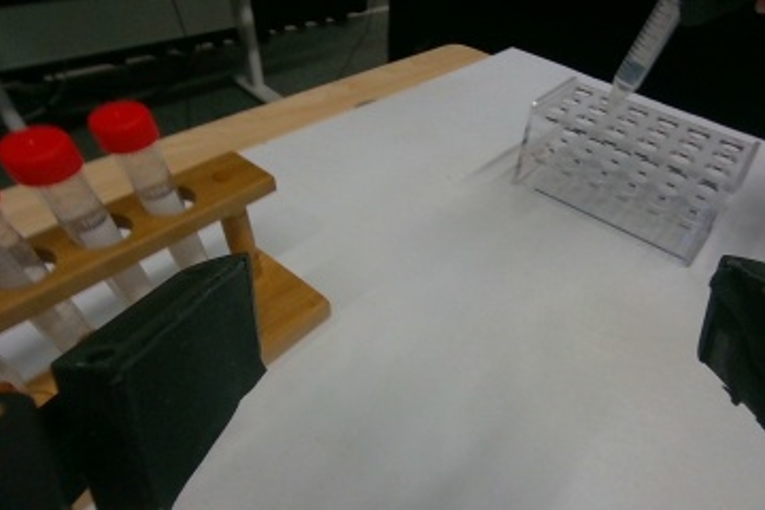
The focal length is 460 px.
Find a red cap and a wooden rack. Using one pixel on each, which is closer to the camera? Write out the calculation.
Red cap: at (122, 122), depth ≈ 17.1 cm
Wooden rack: at (224, 183), depth ≈ 22.4 cm
Comparison: 17.1 < 22.4
Closer: red cap
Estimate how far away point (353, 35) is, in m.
2.297
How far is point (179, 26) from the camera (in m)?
1.506
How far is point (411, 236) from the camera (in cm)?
33.7
